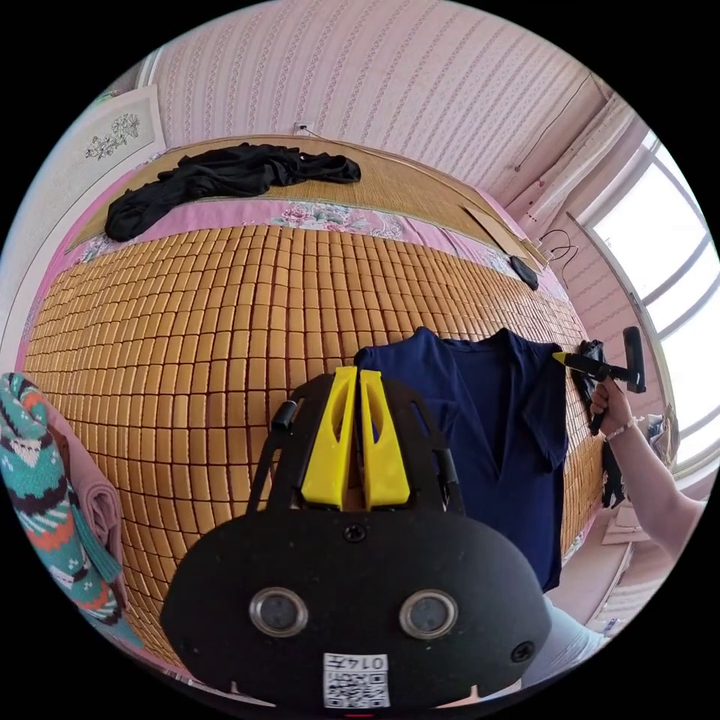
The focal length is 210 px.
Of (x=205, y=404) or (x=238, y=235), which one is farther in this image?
(x=238, y=235)

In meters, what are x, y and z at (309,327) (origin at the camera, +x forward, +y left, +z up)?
(0.325, 0.083, 0.063)

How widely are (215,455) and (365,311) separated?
1.055 ft

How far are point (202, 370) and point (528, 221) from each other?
2.379 metres

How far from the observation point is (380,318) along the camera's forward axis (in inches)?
14.61

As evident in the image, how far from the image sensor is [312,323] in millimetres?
329

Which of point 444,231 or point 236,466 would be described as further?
point 444,231

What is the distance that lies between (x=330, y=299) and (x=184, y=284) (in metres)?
0.274

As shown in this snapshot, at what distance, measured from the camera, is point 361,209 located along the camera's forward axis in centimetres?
52.0

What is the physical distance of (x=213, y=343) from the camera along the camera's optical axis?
0.872ft

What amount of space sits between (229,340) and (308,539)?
30.0cm

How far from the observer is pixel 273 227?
383mm

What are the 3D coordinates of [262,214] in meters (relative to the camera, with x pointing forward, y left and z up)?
(0.405, 0.246, 0.377)

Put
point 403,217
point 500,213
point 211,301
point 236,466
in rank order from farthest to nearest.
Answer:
1. point 500,213
2. point 403,217
3. point 211,301
4. point 236,466

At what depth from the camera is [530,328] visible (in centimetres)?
55.1

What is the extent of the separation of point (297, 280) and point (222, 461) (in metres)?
0.314

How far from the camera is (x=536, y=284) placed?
2.277ft

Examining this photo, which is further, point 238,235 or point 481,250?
point 481,250

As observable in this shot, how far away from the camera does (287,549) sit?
0.134 feet

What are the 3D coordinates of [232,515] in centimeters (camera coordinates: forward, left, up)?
(19.0, 15.7, -18.0)

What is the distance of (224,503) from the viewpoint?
0.634 ft

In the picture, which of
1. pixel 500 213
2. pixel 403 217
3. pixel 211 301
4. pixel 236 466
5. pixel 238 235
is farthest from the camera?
pixel 500 213

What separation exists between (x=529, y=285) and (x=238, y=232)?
1.040m
